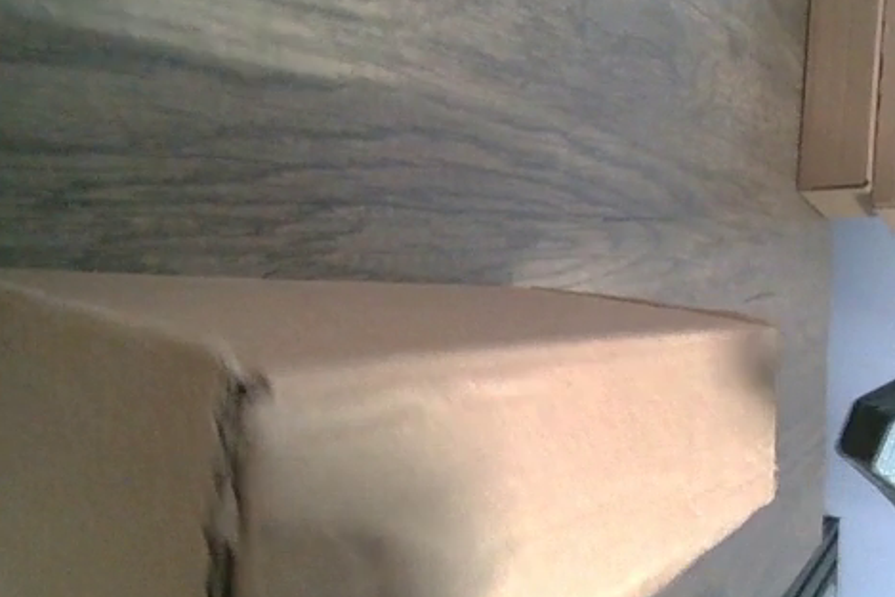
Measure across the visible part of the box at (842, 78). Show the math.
Actual size ≈ 5.0 cm
Opposite edges: (806, 76), (877, 81)
Size in the image = √((877 − 806)² + (81 − 76)²) = 71 px
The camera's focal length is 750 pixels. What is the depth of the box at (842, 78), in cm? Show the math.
Depth = focal length × actual size / size in the image = 750 × 5.0 / 71 = 52.8 cm
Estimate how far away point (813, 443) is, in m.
0.671
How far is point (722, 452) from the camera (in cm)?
18.1
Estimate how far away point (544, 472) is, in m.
0.115
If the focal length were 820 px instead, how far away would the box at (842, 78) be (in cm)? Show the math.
Depth = focal length × actual size / size in the image = 820 × 5.0 / 71 = 57.7 cm
